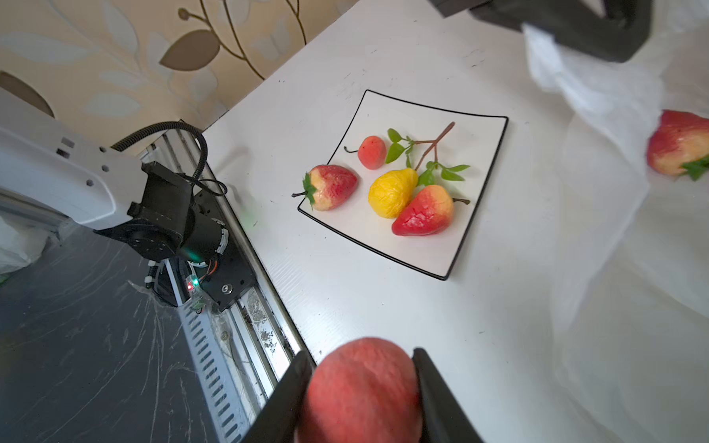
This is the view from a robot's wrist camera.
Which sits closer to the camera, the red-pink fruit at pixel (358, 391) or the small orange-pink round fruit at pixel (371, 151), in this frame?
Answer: red-pink fruit
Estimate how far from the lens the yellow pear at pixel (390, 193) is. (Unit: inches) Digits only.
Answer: 12.0
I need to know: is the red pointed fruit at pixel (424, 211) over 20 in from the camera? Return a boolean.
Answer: False
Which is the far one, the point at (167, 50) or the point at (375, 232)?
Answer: point at (167, 50)
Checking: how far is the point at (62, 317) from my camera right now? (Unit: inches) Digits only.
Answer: 17.9
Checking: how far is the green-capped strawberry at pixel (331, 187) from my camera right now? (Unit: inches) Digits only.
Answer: 13.1
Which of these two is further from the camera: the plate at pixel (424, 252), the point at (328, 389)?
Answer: plate at pixel (424, 252)
